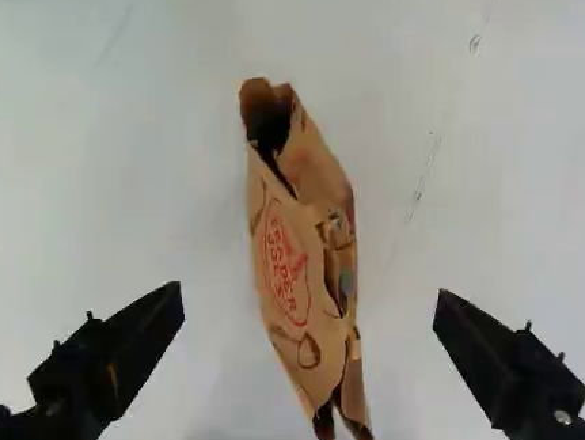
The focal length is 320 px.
What distance is there between the spot located at (x=540, y=156) and the spot at pixel (x=557, y=217)? Approximately 125 mm
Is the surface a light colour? Yes, it's whitish grey
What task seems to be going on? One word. Grasping
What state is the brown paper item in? Crumpled and partly open
